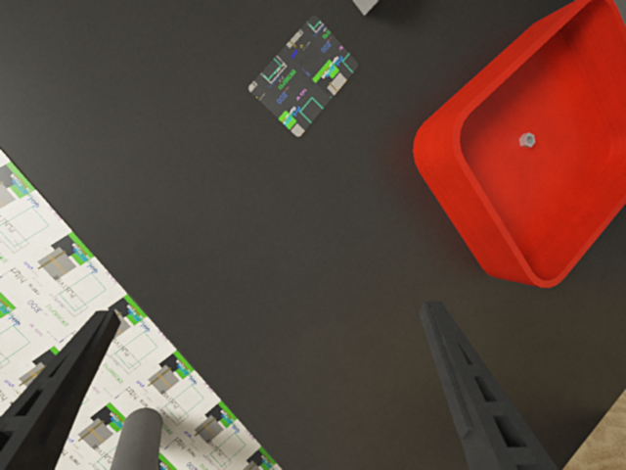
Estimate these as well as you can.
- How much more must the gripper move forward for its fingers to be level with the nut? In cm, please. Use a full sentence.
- Looking down the gripper's axis, the fingertips are behind the nut by 26.6 cm.
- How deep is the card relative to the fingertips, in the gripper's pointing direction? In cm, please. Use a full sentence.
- Along the gripper's pointing direction, the card lies ahead of the fingertips by 23.4 cm.
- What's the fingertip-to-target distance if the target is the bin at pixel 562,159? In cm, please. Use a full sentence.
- From the fingertips, the distance to the bin comes to 41.8 cm.
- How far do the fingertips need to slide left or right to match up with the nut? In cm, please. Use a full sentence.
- The lateral offset of the nut from the gripper fingertips is 23.9 cm right.
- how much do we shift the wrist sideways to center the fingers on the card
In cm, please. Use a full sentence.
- The side-to-side move that centers the gripper on the card is 1.2 cm right.
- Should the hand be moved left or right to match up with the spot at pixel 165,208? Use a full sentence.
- In this image, the spot at pixel 165,208 sits on the gripper's left.
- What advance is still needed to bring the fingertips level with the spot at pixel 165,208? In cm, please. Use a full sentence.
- The approach depth from the fingertips to the spot at pixel 165,208 is about 14.5 cm.
